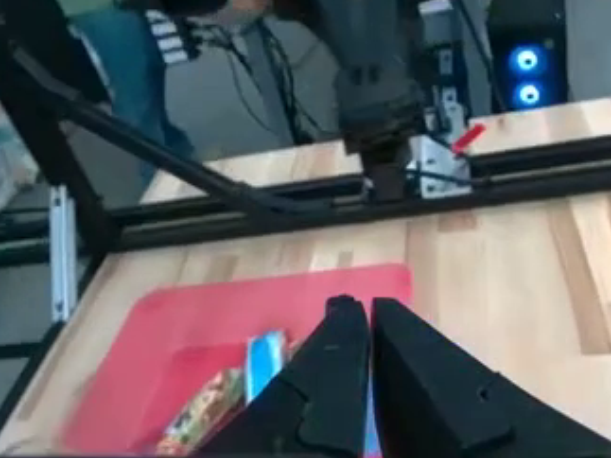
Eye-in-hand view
Operator: Depth estimate for pixel <532, 307>, please.
[a] 1.73 metres
[b] 0.52 metres
[c] 3.17 metres
[d] 0.95 metres
Robot: [b] 0.52 metres
Operator: Relative to pixel <290, 203>, how far back does pixel <282, 88> sit?
[a] 1.09 metres
[b] 5.22 metres
[c] 0.50 metres
[d] 2.39 metres
Robot: [a] 1.09 metres
Operator: Range to pixel <519, 203>?
[a] 0.44 metres
[b] 0.63 metres
Robot: [b] 0.63 metres
Operator: What's the z-distance of pixel <87, 106> from the camera?
[a] 0.28 metres
[b] 0.65 metres
[c] 0.43 metres
Robot: [b] 0.65 metres
Operator: Tell which is farther away: pixel <301, 76> or pixel <576, 218>.
[a] pixel <576, 218>
[b] pixel <301, 76>
Robot: [b] pixel <301, 76>
Operator: Give me the direct distance from pixel <87, 106> to pixel <519, 203>.
[a] 0.78 metres
[b] 0.46 metres
Robot: [b] 0.46 metres
